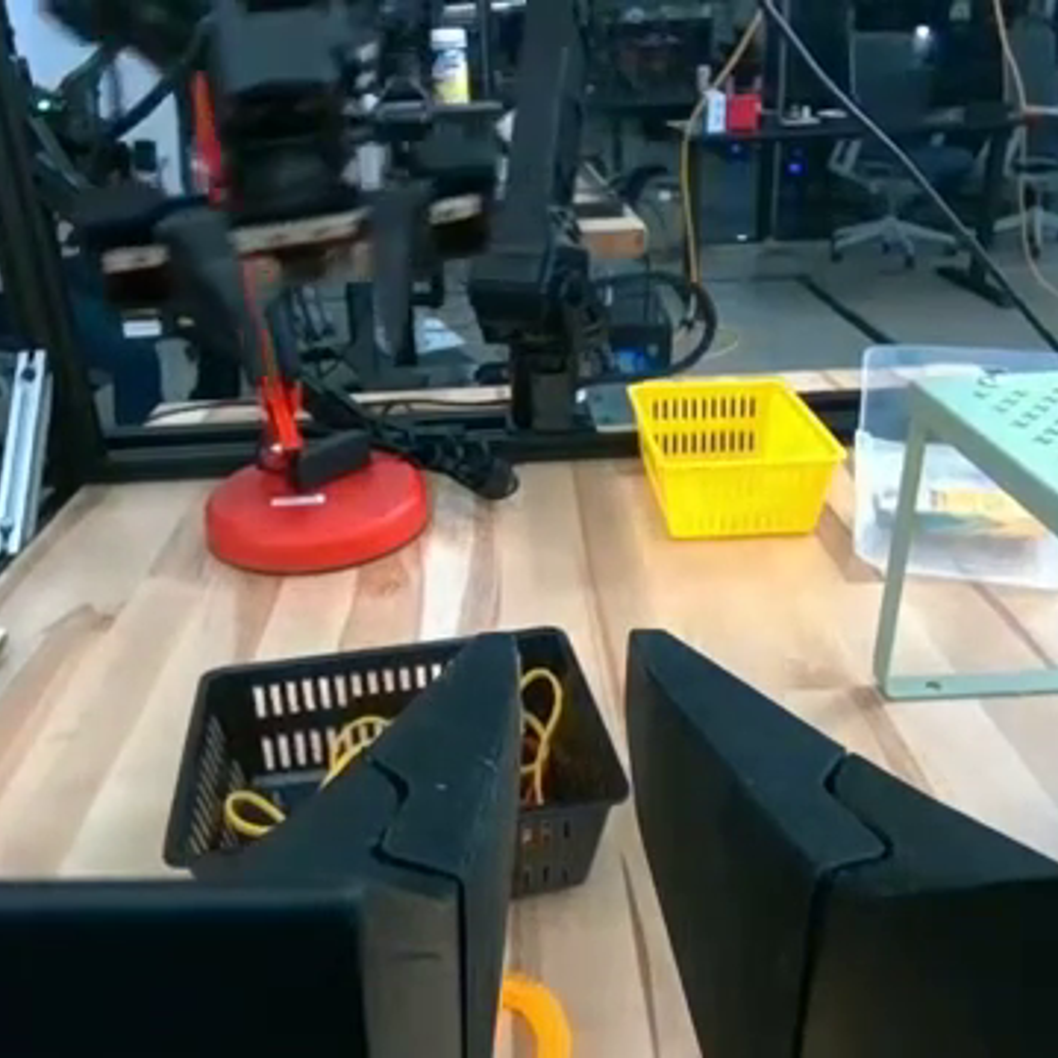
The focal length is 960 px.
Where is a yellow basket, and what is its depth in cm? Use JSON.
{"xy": [727, 427], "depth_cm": 69.9}
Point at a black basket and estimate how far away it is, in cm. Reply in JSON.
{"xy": [271, 706], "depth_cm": 40.4}
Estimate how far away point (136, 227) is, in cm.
40.7
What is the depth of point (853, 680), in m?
0.46
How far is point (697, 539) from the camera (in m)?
0.60
